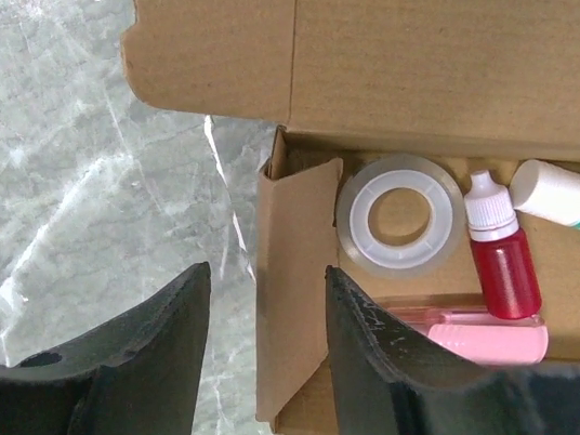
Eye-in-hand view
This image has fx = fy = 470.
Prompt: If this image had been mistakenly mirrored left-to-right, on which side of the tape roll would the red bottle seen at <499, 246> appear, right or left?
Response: left

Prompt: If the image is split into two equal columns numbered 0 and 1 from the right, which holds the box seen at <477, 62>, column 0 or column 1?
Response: column 0

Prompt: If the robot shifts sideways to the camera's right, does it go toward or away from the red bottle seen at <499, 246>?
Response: toward

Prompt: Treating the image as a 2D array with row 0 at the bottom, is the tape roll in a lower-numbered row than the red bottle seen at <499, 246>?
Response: no

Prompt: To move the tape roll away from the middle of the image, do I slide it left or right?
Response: right

